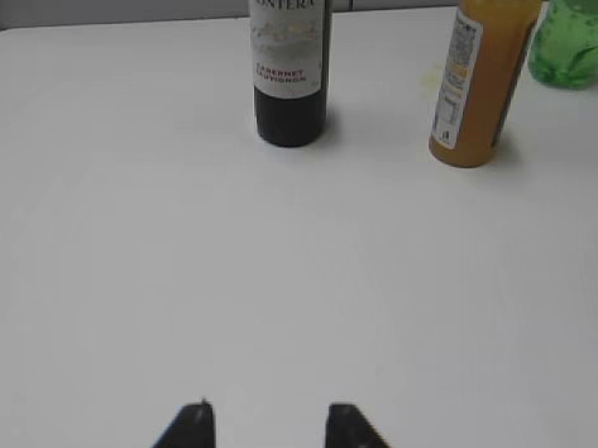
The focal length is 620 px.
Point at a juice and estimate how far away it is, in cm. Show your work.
Location: (484, 82)
Opposite edges: (445, 70), (515, 87)
Apparent span = sqrt((515 - 445)**2 + (87 - 70)**2) = 72 px
Physical span ~ 5.1 cm
Depth = focal length * physical span / apparent span = 620 * 5.1 / 72 = 43.9 cm
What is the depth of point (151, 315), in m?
0.42
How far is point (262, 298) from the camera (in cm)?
42.7
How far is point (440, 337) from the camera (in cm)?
39.5
